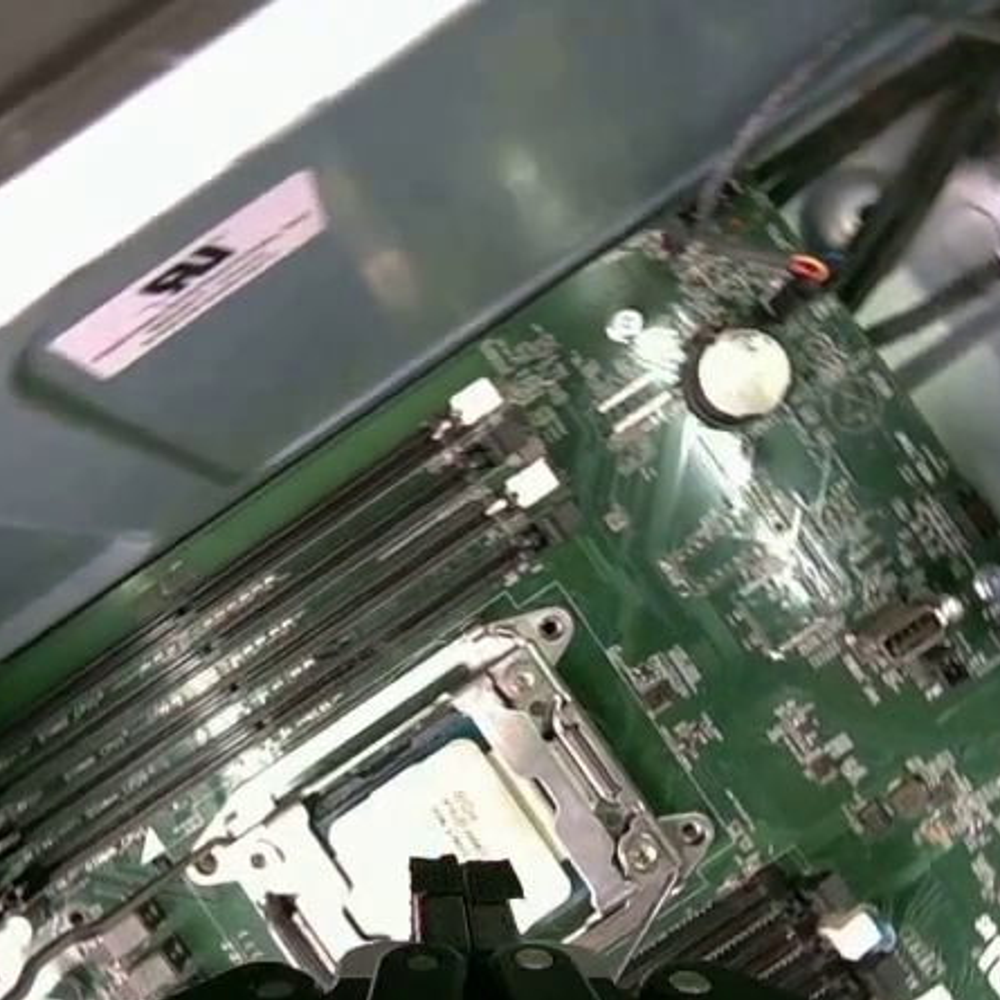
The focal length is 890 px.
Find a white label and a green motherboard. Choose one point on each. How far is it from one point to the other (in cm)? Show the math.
White label: at (192, 282), depth ≈ 9.1 cm
Green motherboard: at (816, 661), depth ≈ 19.9 cm
Gap in the image plane ≈ 12.6 cm
Depth gap = 19.9 − 9.1 = 10.8 cm
Straight-line distance = √(gap in the image plane² + depth gap²) = √(12.6² + 10.8²) = 16.6 cm
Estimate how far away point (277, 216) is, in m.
0.090
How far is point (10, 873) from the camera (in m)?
0.193
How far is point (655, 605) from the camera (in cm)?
19.9
